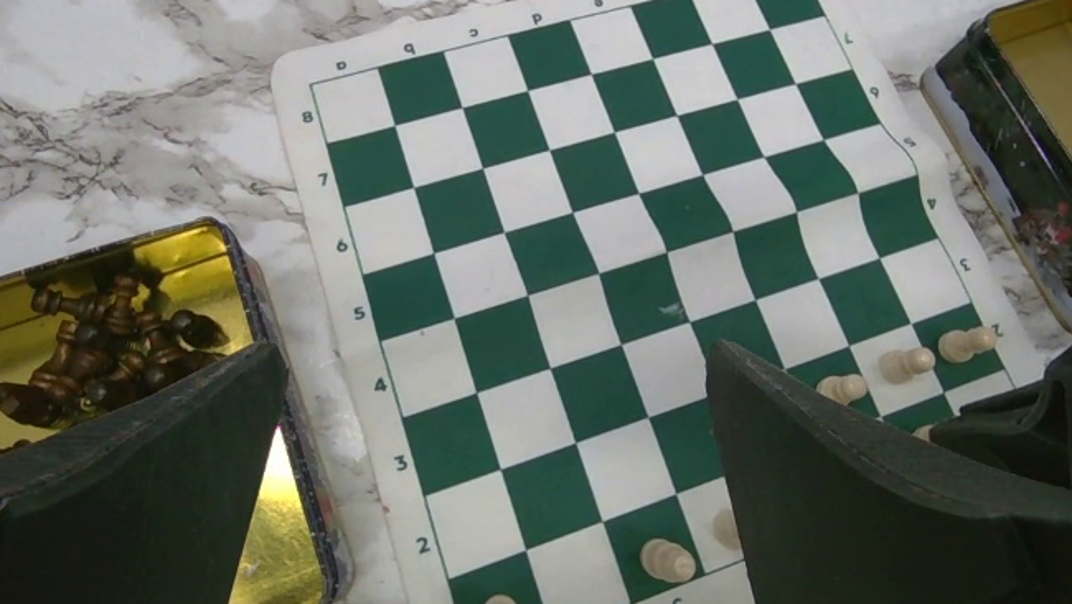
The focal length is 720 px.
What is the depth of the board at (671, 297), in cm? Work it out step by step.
Real span ≈ 33.3 cm
Edge pixels: (350, 383), (963, 220)
Apparent span = √((963 − 350)² + (383 − 220)²) = 634 px
Distance from the camera = focal length × real span ÷ apparent span = 720 × 33.3 ÷ 634 = 37.8 cm
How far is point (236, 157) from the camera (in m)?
0.366
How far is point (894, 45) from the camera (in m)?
0.417
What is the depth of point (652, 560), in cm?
31.4
